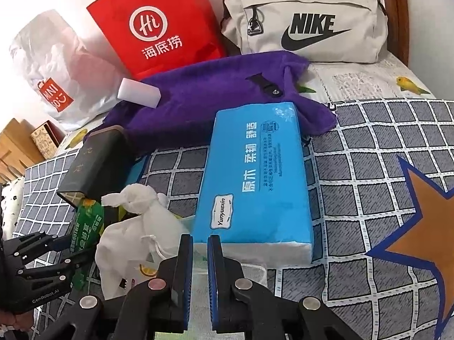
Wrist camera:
How broad is the blue tissue pack near <253, 195>?
1. 13 cm
2. 21 cm
3. 5 cm
4. 8 cm
4. 8 cm
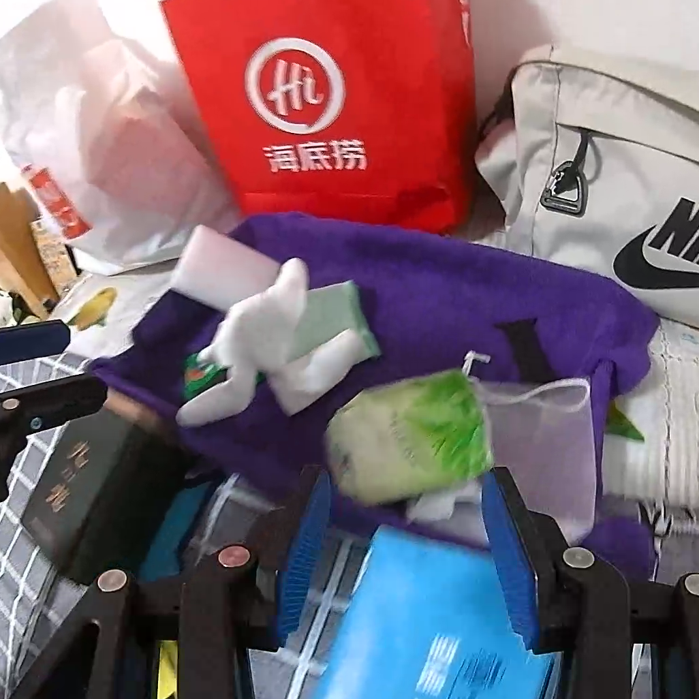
How broad is the green packet near <410, 437>?
1. 11 cm
2. 6 cm
2. 6 cm
